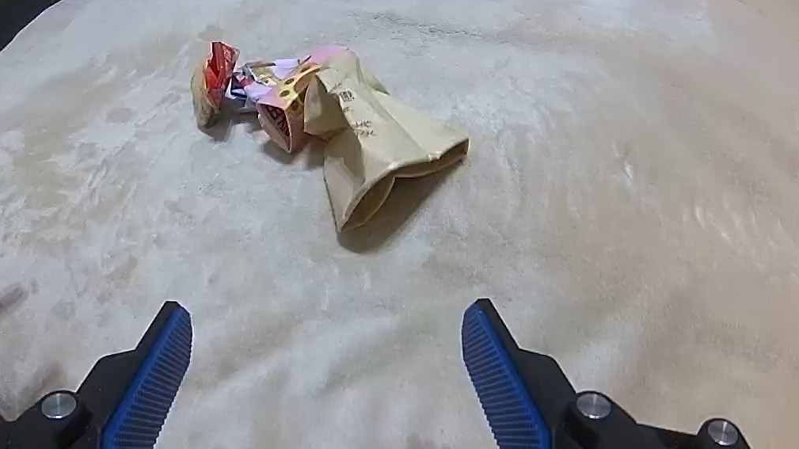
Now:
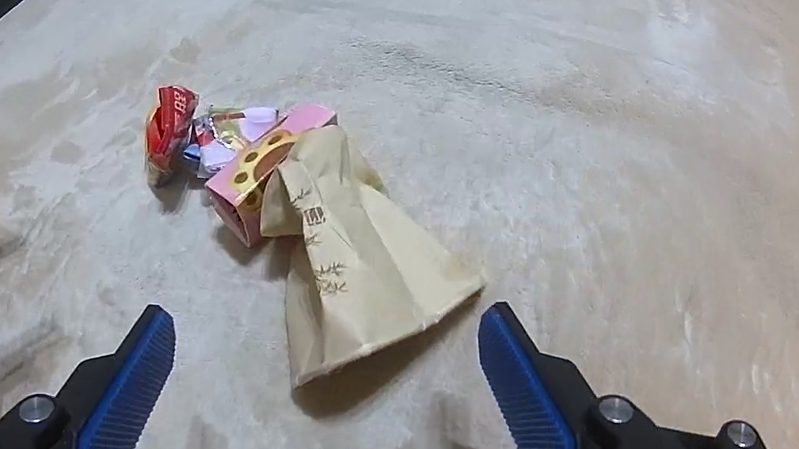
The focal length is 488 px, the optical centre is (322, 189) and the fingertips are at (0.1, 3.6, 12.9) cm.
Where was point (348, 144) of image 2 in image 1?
[360, 64]
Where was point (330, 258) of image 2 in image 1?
[361, 118]
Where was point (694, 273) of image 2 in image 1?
[627, 136]
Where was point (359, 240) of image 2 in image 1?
[379, 111]
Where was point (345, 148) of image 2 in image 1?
[359, 66]
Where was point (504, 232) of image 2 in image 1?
[478, 119]
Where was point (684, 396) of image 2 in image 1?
[632, 207]
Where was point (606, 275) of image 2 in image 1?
[556, 135]
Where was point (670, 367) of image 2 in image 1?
[615, 187]
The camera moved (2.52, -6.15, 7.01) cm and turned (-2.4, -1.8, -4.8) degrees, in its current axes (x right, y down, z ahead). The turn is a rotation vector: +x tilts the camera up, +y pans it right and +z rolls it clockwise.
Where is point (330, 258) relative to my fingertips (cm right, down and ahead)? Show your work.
In image 1: (361, 118)
Lens distortion: small
Corrected for the turn = (361, 118) rotated by (2.4, 1.8, 4.8) degrees = (384, 101)
Disparity in y = 101 - 258 = -157 px
Pixels from centre = 101 - 189 = -88 px
Depth = (focal length * move down - pixels from centre * move ahead) / disparity = (488 * (-6.15) - (-88) * 7.01) / (-157) = (-3001.2 - (-616.88)) / (-157) = -2384.32 / (-157) = 15.2 cm
Right of the camera = (x - centre x) * depth / focal length = (330 - 322) * 15.2 / 488 = 0.2 cm
Down from the camera = (y - centre y) * depth / focal length = (258 - 189) * 15.2 / 488 = 2.1 cm
From the fingertips = (right, down, depth) - fingertips = (0.2, 2.1, 15.2) - (0.1, 3.6, 12.9) = (0.1, -1.5, 2.3) cm
Between the fingers? no
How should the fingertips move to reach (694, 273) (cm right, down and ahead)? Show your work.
In image 1: (627, 136)
Lens distortion: too large to triangulate
Estimated depth ~ 16.5 cm
Right of the camera ~ 16.3 cm
Down from the camera ~ 3.7 cm
From the fingertips = (right, down, depth) - fingertips = (16.3, 3.7, 16.5) - (0.1, 3.6, 12.9) = (16.2, 0.1, 3.6) cm
Between the fingers? no
